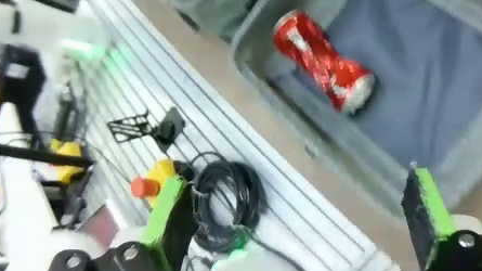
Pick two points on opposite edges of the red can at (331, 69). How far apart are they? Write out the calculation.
Physical size ≈ 12.8 cm
Opposite edges: (280, 18), (365, 102)
Size in pixels = √((365 - 280)² + (102 - 18)²) = 120 px
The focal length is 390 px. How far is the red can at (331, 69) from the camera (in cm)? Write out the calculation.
Distance = focal length · physical size / size in pixels = 390 · 12.8 / 120 = 41.6 cm
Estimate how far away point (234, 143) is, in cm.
67.9
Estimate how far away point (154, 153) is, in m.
0.770
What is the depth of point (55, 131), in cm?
94.0
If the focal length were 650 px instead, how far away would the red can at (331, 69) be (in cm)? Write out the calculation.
Distance = focal length · physical size / size in pixels = 650 · 12.8 / 120 = 69.3 cm
